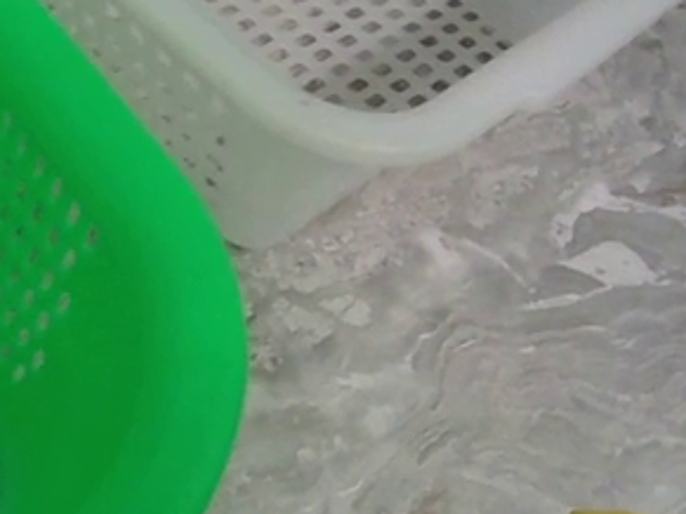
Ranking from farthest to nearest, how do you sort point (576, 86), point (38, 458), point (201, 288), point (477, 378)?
point (576, 86)
point (477, 378)
point (38, 458)
point (201, 288)

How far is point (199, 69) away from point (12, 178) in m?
0.05

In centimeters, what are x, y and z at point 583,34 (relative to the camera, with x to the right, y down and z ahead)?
(6.2, -5.8, 25.1)

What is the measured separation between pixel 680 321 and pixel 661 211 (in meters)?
0.05

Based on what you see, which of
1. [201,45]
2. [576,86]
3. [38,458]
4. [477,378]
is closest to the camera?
[201,45]

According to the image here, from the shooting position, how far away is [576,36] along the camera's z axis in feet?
0.82

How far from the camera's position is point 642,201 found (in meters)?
0.39

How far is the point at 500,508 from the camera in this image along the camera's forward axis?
285 mm

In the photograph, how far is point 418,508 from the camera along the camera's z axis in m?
0.28

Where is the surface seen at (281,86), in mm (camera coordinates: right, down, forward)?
(-14, -37, 202)

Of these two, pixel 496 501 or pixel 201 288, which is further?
pixel 496 501

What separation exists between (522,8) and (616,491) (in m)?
0.21

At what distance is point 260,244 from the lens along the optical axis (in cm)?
29.9

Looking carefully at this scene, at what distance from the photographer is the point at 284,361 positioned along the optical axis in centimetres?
28.8

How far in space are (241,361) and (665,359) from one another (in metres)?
0.21

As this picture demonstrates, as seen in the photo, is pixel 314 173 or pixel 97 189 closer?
pixel 97 189

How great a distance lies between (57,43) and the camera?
0.20 meters

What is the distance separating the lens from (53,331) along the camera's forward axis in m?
0.21

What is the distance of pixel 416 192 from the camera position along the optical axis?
1.138 feet

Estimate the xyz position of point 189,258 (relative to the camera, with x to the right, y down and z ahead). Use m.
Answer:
(-0.030, 0.000, 0.178)

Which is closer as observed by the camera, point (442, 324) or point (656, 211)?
point (442, 324)

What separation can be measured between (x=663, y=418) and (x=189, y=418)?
21.2cm

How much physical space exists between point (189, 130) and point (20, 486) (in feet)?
0.34
